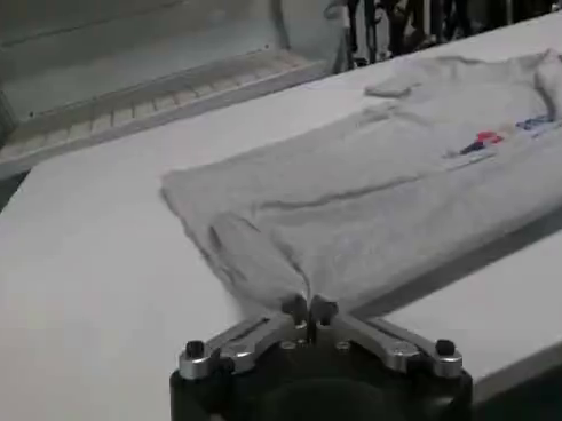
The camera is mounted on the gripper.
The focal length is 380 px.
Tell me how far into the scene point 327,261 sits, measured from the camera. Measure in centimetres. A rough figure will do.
24 centimetres

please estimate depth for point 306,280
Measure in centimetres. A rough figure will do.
23 centimetres

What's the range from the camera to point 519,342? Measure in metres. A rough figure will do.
0.21 metres

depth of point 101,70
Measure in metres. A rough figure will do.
1.20 metres

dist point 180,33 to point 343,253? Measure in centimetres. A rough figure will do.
121 centimetres

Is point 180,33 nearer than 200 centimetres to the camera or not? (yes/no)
yes

